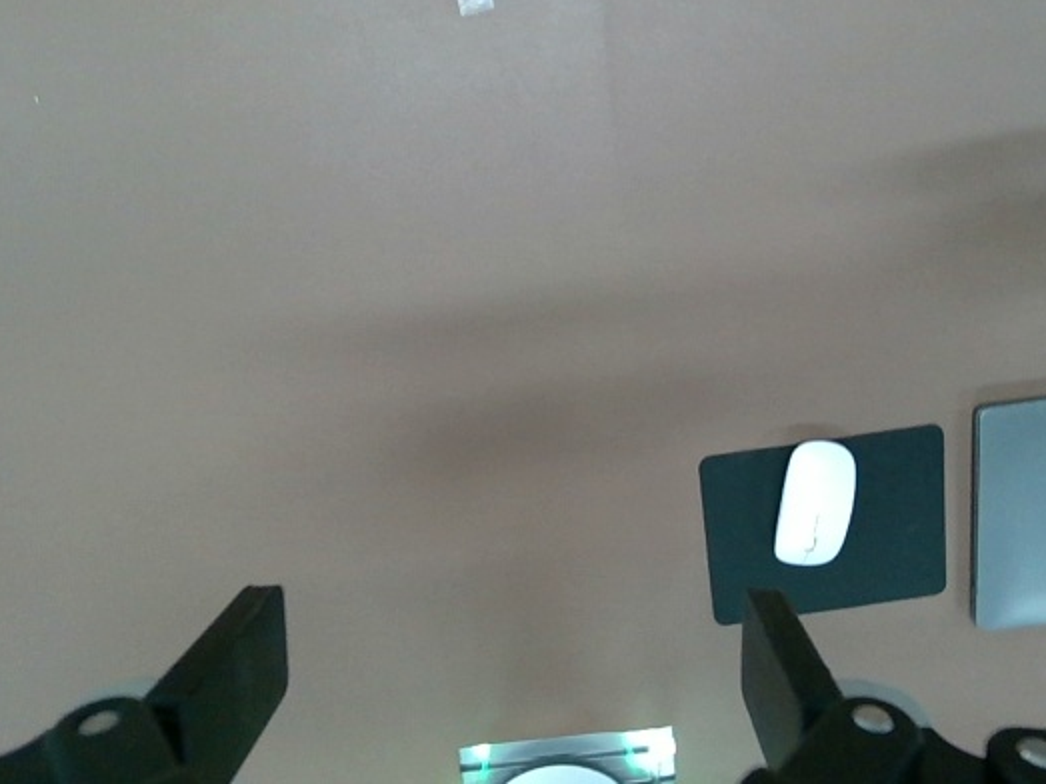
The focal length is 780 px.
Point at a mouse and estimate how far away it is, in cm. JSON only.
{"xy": [819, 495], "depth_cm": 64.2}
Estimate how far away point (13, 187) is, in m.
0.576
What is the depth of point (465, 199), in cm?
58.9
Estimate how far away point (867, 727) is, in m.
0.102
